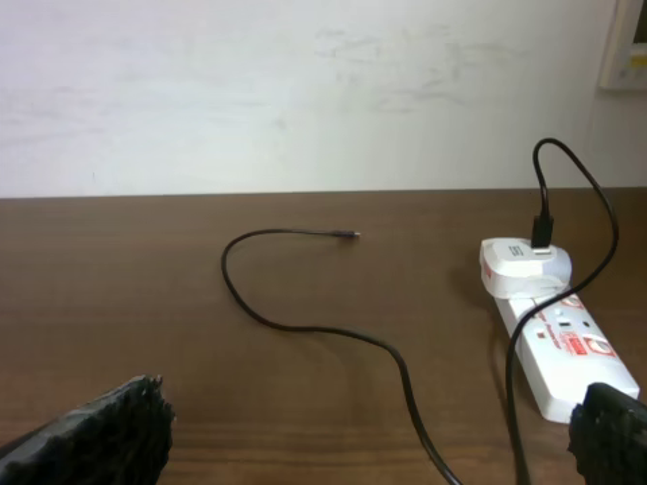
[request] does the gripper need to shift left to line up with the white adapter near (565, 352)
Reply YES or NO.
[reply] NO
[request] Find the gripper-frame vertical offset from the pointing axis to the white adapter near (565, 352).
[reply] 12.9 cm down
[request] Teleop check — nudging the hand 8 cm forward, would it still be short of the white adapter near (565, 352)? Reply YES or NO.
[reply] YES
